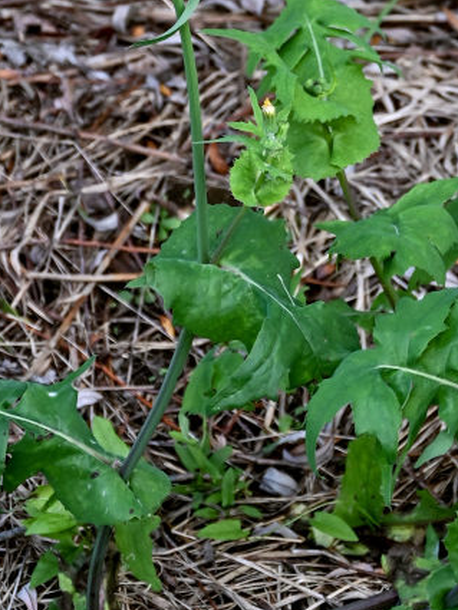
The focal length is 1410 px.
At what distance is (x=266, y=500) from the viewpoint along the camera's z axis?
2405mm

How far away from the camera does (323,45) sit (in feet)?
6.48

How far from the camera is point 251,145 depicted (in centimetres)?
179

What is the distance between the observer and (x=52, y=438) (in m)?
1.93

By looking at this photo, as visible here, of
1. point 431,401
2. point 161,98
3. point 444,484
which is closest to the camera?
point 431,401

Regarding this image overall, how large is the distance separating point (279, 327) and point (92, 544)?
0.59 meters

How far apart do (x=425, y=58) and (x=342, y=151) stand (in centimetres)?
100

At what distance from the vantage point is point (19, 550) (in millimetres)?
2332

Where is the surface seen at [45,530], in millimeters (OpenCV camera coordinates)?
(-271, 334, 2130)

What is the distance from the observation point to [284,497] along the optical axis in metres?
2.42

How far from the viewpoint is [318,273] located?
8.58 ft

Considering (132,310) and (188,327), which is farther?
(132,310)

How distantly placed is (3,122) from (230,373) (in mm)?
1139

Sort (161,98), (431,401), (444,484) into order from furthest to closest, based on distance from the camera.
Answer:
(161,98) → (444,484) → (431,401)

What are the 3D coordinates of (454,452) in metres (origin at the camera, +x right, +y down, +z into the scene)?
(0.39, 0.25, 2.41)

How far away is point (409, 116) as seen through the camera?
109 inches

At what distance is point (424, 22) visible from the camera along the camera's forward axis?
9.73 feet

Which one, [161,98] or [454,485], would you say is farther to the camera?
[161,98]

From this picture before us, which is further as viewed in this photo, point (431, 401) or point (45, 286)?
point (45, 286)

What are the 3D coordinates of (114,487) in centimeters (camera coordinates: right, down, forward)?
(-15, 24, 190)

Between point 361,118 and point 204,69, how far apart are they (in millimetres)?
960

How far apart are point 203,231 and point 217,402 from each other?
23 cm

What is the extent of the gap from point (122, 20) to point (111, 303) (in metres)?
0.68
